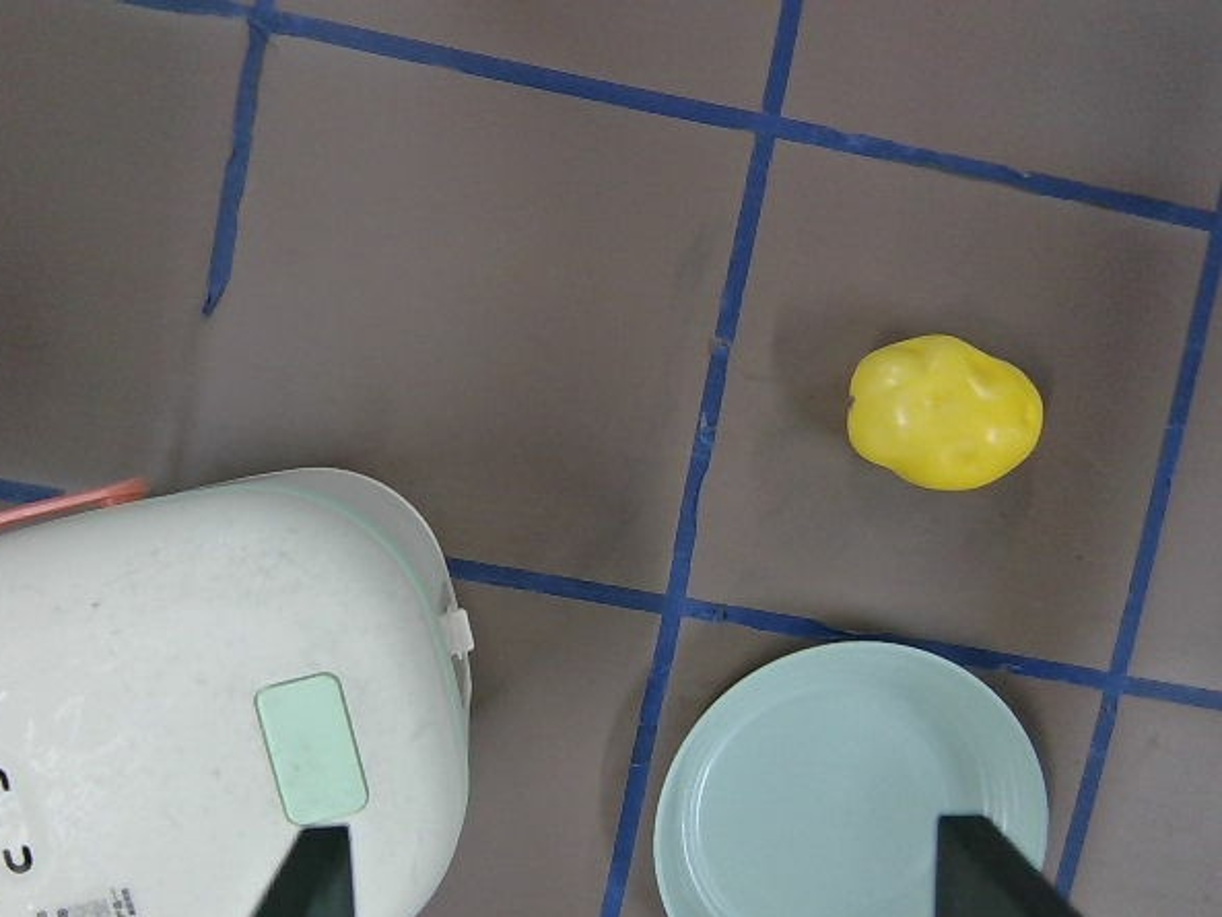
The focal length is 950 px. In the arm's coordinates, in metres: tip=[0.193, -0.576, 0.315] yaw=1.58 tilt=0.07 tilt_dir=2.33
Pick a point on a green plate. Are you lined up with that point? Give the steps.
Green plate: pixel (806, 788)
Spot straight below the gripper: (562, 581)
Error right in the image ≈ 0.123 m
Error up in the image ≈ -0.110 m
Image right, in the arm's axes = (cos(yaw), sin(yaw)) = (cos(1.58), sin(1.58)) = (-0.009, 1.000)
Image up, in the arm's axes = (-sin(yaw), cos(yaw)) = (-1.000, -0.009)
Move = error right × image right + error up × image up = 0.123 × (-0.009, 1.000) + (-0.110) × (-1.000, -0.009) = (0.109, 0.124) m
Target = tip + move = (0.193, -0.576) + (0.109, 0.124) = (0.302, -0.452) m
Length of the move = √(0.109² + 0.124²) = 0.165 m
Lined up (within 0.02 m)? 0.165 ≥ 0.02, so no
